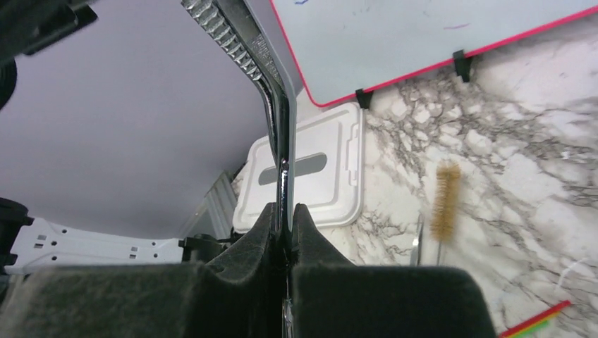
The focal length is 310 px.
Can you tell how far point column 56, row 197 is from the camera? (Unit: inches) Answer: 25.0 inches
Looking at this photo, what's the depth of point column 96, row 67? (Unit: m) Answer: 0.537 metres
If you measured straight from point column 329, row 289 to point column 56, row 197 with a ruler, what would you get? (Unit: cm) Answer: 79.5 centimetres
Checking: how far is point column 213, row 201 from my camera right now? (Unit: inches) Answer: 29.7 inches
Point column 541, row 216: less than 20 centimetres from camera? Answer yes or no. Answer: no
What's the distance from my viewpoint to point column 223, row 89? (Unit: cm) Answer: 64.6 centimetres
